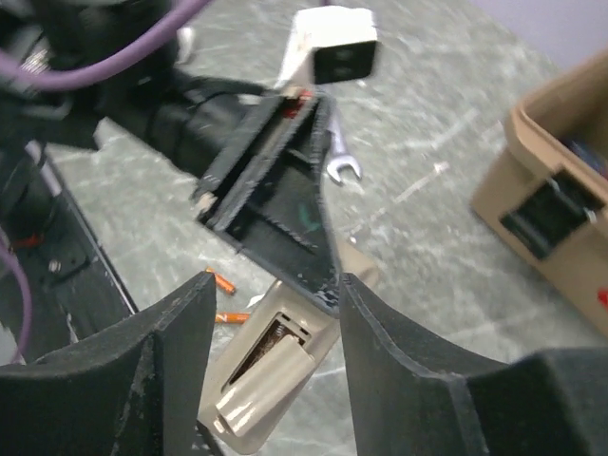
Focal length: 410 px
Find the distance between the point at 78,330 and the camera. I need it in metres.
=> Looking through the camera, the point at 78,330 is about 0.454m away.
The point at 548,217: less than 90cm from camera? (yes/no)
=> Yes
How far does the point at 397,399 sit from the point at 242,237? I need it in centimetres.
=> Between the point at 242,237 and the point at 397,399, the distance is 17.4cm.
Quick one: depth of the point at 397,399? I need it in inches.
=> Along the camera's viewing axis, the point at 397,399 is 2.4in out.
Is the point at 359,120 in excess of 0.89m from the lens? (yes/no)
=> No
